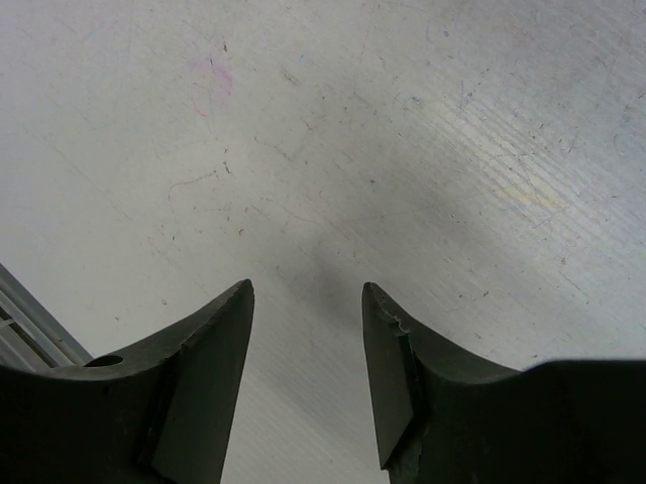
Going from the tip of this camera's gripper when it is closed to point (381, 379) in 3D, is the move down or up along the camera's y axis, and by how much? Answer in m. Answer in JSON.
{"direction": "down", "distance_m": 0.018}

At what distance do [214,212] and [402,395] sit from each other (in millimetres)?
155

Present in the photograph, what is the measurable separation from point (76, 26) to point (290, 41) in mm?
125

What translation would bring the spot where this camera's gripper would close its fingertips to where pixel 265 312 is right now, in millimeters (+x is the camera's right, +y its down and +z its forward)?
(-24, 17, 57)

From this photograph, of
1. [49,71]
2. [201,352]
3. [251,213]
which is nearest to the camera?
[201,352]

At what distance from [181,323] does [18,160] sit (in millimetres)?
215

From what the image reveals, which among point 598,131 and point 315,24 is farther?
point 315,24

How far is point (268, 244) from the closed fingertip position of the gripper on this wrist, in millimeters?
57

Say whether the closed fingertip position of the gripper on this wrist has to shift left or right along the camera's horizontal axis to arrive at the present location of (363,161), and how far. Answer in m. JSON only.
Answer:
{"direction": "right", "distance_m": 0.025}

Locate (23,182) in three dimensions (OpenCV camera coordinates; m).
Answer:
(-0.184, -0.041, 0.239)

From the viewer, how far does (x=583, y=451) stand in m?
0.03

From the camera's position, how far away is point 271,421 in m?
0.22

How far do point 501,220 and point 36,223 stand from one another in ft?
0.86

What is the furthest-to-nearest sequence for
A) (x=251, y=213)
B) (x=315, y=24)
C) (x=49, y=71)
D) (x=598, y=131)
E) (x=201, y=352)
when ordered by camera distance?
(x=49, y=71), (x=251, y=213), (x=315, y=24), (x=598, y=131), (x=201, y=352)

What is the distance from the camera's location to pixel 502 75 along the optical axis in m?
0.16

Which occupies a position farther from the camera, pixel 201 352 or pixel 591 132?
pixel 591 132

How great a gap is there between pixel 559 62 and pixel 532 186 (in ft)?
0.16

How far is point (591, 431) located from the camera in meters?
0.03

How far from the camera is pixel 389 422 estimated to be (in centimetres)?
9.1

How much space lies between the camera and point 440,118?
0.549 feet

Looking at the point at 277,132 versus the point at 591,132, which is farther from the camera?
the point at 277,132

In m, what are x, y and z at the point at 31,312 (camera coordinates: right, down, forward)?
(-0.191, 0.042, 0.256)

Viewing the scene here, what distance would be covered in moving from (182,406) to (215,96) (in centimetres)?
16.1

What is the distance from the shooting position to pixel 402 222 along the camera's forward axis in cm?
17.9

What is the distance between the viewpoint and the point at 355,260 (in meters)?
0.19

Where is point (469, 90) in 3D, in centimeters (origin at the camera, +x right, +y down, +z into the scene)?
(6.1, -6.5, 16.2)

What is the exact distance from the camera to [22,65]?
226mm
